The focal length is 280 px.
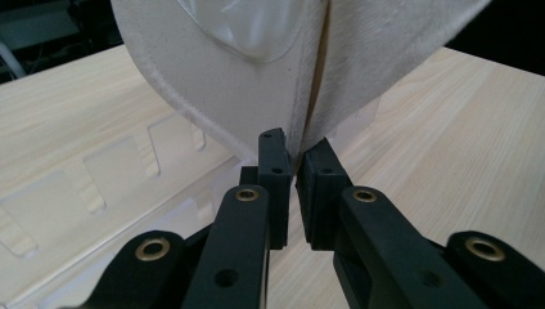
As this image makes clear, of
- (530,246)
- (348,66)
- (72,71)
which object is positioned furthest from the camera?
(72,71)

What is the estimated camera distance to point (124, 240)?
0.622ft

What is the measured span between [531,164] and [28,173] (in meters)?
0.429

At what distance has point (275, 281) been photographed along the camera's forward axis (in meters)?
0.173

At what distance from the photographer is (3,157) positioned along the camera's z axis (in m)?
0.244

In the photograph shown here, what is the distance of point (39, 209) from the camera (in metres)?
0.154

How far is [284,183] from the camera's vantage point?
0.081 metres

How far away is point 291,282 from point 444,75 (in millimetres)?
318

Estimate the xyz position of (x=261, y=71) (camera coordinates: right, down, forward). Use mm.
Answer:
(-6, -44, 147)

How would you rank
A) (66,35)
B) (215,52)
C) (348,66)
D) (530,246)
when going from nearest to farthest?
(348,66) → (215,52) → (530,246) → (66,35)

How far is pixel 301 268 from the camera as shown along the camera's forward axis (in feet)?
0.587

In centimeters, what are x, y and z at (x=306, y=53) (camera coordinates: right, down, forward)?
(1.0, -3.0, 8.2)

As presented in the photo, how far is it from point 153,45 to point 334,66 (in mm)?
140

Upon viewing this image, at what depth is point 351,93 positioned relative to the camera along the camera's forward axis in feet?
0.313

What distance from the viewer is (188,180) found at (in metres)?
0.218

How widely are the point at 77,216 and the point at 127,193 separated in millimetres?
30

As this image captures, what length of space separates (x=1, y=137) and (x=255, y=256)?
33.0cm

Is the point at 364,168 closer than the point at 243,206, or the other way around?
the point at 243,206

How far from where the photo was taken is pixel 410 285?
48 mm

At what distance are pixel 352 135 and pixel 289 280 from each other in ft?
0.479

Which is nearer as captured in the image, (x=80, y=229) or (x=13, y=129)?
(x=80, y=229)

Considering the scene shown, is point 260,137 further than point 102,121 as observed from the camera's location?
No

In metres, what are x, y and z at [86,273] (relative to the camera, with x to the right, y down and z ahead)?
(-0.119, 0.076, 0.177)
